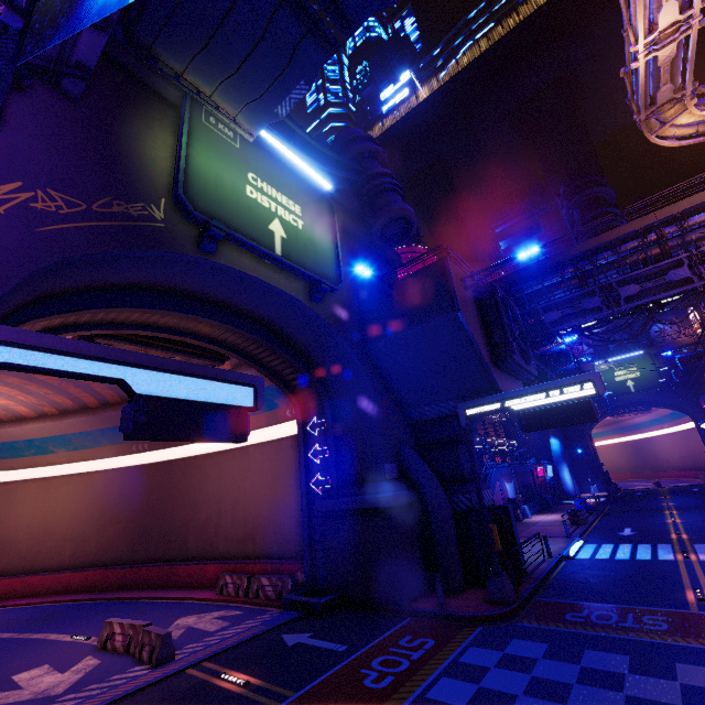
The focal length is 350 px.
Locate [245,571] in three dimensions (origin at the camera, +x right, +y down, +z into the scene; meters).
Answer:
(-5.82, 11.84, 19.09)

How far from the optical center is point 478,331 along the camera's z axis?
51.4ft

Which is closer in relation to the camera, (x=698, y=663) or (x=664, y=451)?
(x=698, y=663)

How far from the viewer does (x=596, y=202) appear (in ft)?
189

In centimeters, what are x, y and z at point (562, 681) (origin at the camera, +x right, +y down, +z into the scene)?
(471, 738, 791)

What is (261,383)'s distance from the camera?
357 inches

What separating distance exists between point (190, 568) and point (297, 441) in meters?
10.7

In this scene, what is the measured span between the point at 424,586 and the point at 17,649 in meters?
16.5

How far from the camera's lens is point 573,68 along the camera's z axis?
201 ft

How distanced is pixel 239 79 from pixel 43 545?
31.9m

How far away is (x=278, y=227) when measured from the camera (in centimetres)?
1399

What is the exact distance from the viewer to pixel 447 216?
79375 millimetres

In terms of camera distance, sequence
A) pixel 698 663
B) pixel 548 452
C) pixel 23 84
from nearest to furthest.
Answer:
pixel 698 663 < pixel 23 84 < pixel 548 452

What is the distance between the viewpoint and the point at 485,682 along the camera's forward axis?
820 centimetres

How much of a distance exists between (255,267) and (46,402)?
20.5m

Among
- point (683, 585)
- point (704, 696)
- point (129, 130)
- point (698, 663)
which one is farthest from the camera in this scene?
point (683, 585)

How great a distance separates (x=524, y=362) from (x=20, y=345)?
1889 centimetres

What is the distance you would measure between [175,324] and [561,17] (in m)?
82.3

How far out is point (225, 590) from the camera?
18.0 metres

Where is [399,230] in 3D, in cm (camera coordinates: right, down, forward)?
(260, -676, 1956)

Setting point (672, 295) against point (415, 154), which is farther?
point (415, 154)

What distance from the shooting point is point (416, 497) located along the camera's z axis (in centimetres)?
1563

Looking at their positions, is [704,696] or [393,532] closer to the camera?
[704,696]
